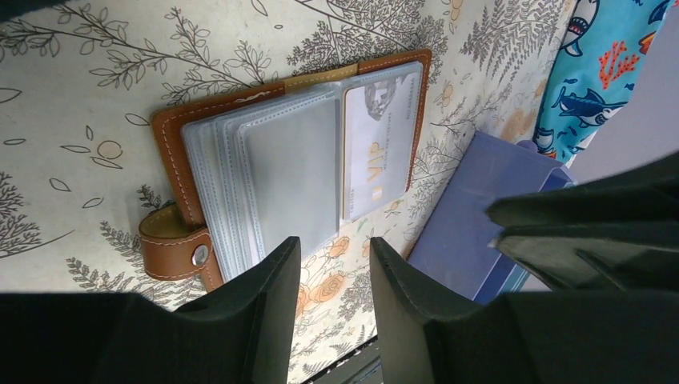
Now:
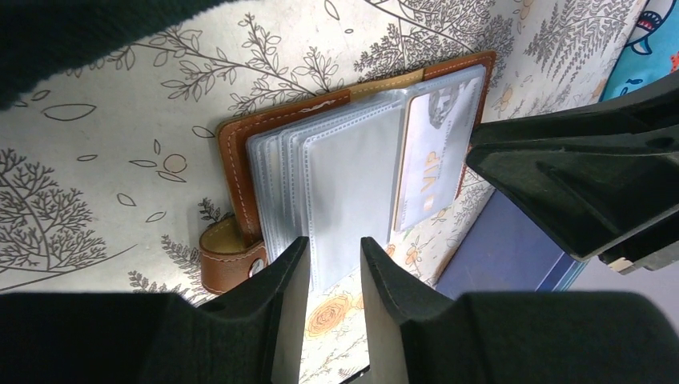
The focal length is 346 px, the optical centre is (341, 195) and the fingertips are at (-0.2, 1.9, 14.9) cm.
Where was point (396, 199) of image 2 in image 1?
[341, 188]
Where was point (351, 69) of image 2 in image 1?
[285, 62]
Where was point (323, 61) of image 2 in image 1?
[255, 54]
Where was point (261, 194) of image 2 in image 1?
[201, 182]
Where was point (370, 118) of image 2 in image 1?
[304, 107]
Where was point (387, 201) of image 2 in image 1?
[331, 189]
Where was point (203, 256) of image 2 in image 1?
[143, 241]
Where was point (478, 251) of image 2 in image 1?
[437, 245]
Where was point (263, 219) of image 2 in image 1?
[205, 207]
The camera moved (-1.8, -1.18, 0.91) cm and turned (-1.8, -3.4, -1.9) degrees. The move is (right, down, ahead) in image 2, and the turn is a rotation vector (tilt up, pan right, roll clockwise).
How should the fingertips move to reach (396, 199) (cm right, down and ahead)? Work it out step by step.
Same point in image 1: (341, 188)
Lens distortion: small
Corrected for the turn = (341, 188) rotated by (1.8, 3.4, 1.9) degrees = (362, 177)
Shift in x = 362 - 396 = -34 px
Pixels from centre = 362 - 341 = 21 px
Depth = (focal length * move right - pixels from centre * move ahead) / shift = (346 * (-1.8) - 21 * 0.91) / (-34) = (-622.8 - 19.11) / (-34) = -641.91 / (-34) = 18.9 cm
Right of the camera = (x - centre x) * depth / focal length = (396 - 341) * 18.9 / 346 = 3.0 cm
Down from the camera = (y - centre y) * depth / focal length = (199 - 195) * 18.9 / 346 = 0.2 cm
Offset = (right, down, depth) - fingertips = (3.0, 0.2, 18.9) - (-0.2, 1.9, 14.9) = (3.2, -1.7, 4.0) cm
Between the fingers? no
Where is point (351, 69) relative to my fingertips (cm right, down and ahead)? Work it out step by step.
Same point in image 1: (285, 62)
Lens distortion: small
Corrected for the turn = (285, 62) rotated by (1.8, 3.4, 1.9) degrees = (310, 49)
Shift in x = 310 - 351 = -41 px
Pixels from centre = 310 - 341 = -31 px
Depth = (focal length * move right - pixels from centre * move ahead) / shift = (346 * (-1.8) - (-31) * 0.91) / (-41) = (-622.8 - (-28.21)) / (-41) = -594.59 / (-41) = 14.5 cm
Right of the camera = (x - centre x) * depth / focal length = (351 - 341) * 14.5 / 346 = 0.4 cm
Down from the camera = (y - centre y) * depth / focal length = (69 - 195) * 14.5 / 346 = -5.3 cm
Offset = (right, down, depth) - fingertips = (0.4, -5.3, 14.5) - (-0.2, 1.9, 14.9) = (0.6, -7.2, -0.4) cm
Between the fingers? no
